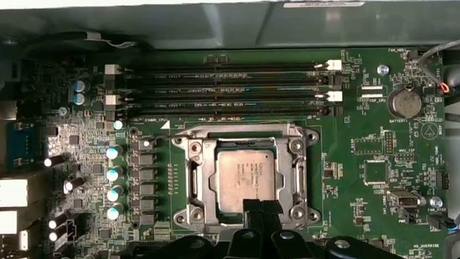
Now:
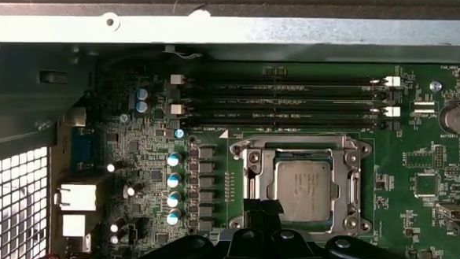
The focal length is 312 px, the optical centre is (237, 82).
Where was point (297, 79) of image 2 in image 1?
[239, 66]
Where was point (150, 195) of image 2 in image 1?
[92, 190]
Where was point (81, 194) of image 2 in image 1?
[11, 190]
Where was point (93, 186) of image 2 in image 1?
[25, 181]
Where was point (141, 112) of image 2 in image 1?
[79, 105]
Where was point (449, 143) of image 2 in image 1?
[398, 128]
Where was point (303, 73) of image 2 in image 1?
[245, 60]
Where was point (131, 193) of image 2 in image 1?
[70, 187]
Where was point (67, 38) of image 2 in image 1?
out of view
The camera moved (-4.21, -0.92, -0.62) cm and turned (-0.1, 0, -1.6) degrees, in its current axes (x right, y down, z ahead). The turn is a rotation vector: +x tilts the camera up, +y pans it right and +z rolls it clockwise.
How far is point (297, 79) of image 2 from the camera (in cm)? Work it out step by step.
In image 1: (239, 66)
Lens distortion: small
Corrected for the turn = (239, 66) rotated by (0.1, 0, 1.6) degrees = (239, 66)
Disparity in x = 239 - 297 = -58 px
Pixels from centre = 239 - 237 = 2 px
Depth = (focal length · move right - pixels from centre · move ahead) / disparity = (312 · (-4.21) - 2 · (-0.62)) / (-58) = (-1313.52 - (-1.24)) / (-58) = -1312.28 / (-58) = 22.6 cm
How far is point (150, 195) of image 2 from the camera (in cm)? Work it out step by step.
In image 1: (92, 190)
Lens distortion: small
Corrected for the turn = (92, 190) rotated by (0.1, 0, 1.6) degrees = (89, 185)
Disparity in x = 89 - 150 = -61 px
Pixels from centre = 89 - 237 = -148 px
Depth = (focal length · move right - pixels from centre · move ahead) / disparity = (312 · (-4.21) - (-148) · (-0.62)) / (-61) = (-1313.52 - 91.76) / (-61) = -1405.28 / (-61) = 23.0 cm
